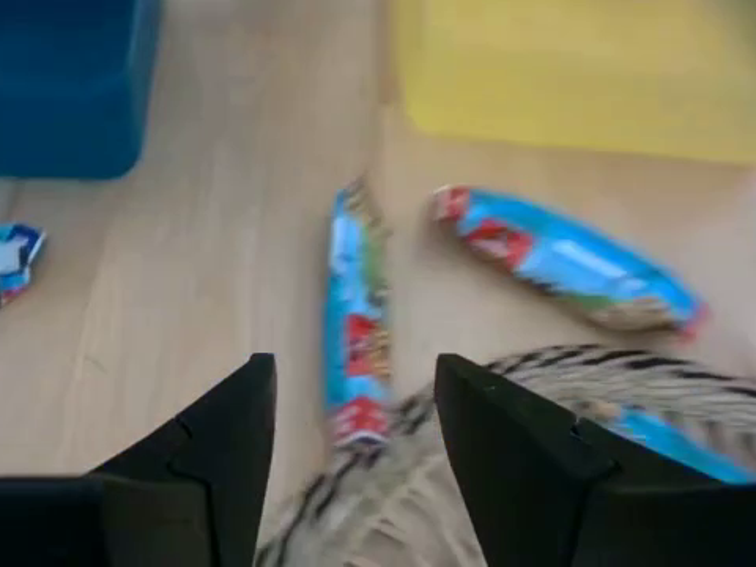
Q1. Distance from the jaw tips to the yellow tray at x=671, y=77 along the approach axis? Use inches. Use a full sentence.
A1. The approach-axis offset between the TCP and the yellow tray at x=671, y=77 is 7.8 in.

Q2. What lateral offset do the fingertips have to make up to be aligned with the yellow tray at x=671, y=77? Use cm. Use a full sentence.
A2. The left/right gap between the gripper fingers and the yellow tray at x=671, y=77 measures 18.5 cm to the right.

